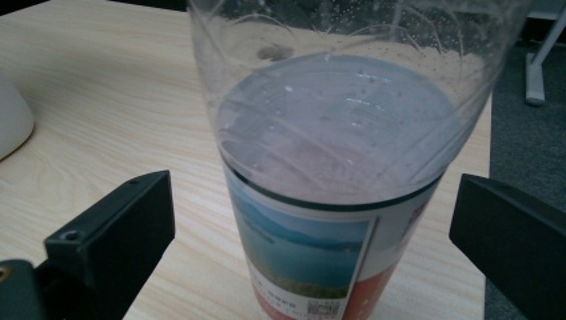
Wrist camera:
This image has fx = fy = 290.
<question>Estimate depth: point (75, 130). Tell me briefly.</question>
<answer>28.2 centimeters or so.</answer>
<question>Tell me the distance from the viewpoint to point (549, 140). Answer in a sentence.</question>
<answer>The camera is 125.2 centimeters from point (549, 140).</answer>
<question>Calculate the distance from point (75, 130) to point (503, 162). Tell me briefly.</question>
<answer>143.2 centimeters</answer>
